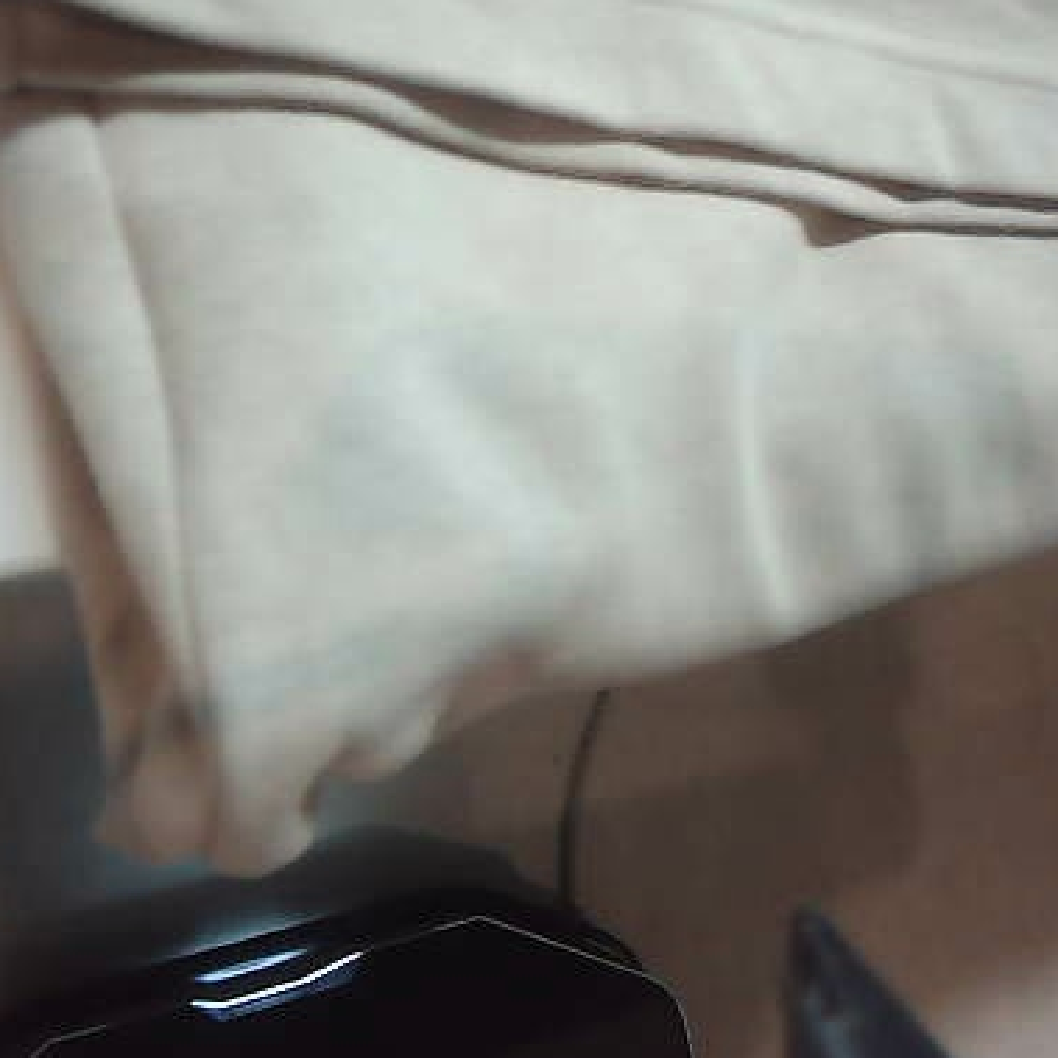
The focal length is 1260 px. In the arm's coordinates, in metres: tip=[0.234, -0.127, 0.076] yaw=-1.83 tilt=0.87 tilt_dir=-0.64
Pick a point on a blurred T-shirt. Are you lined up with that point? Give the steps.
Blurred T-shirt: pixel (632, 414)
Spot straight below the gripper: (206, 903)
Gap right in the picture: about 0.045 m
Gap up in the picture: about 0.058 m
Picture right, in the arm's axes = (cos(yaw), sin(yaw)) = (cos(-1.83), sin(-1.83)) = (-0.256, -0.967)
Picture up, in the arm's axes = (-sin(yaw), cos(yaw)) = (0.967, -0.256)
Move = gap right * picture right + gap up * picture up = 0.045 * (-0.256, -0.967) + 0.058 * (0.967, -0.256) = (0.045, -0.058) m
New position = tip + move = (0.234, -0.127) + (0.045, -0.058) = (0.279, -0.185) m
Length of the move = sqrt(0.045^2 + (-0.058)^2) = 0.073 m
Lined up (within 0.02 m)? 0.073 >= 0.02, so no
